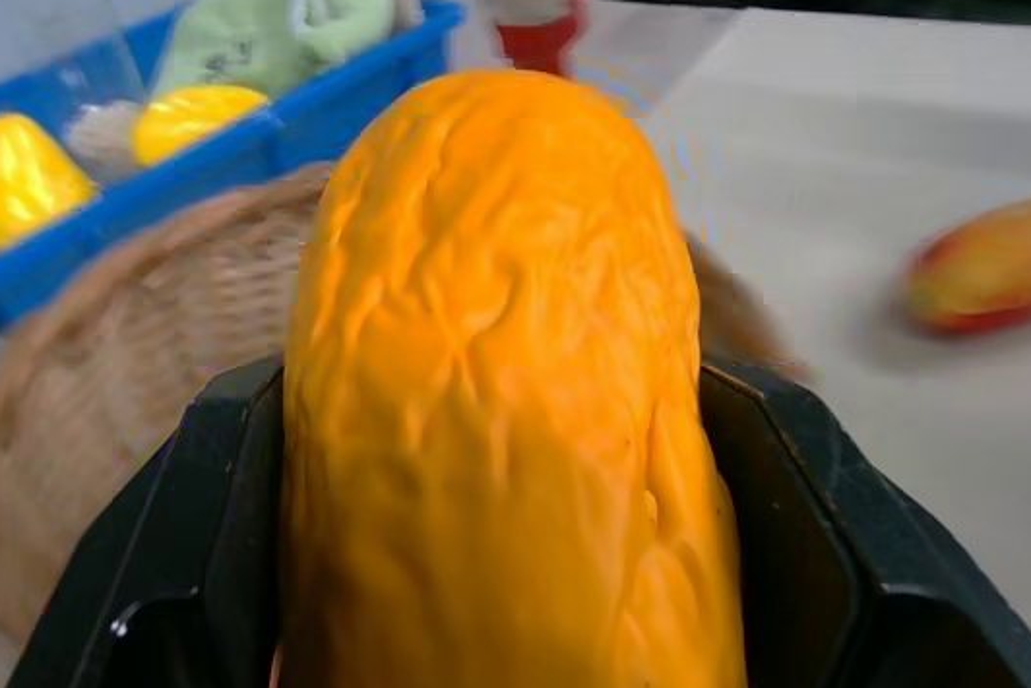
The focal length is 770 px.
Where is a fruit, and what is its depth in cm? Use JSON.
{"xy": [510, 530], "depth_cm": 6.4}
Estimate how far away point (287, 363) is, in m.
0.082
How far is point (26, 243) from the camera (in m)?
0.356
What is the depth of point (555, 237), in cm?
7.7
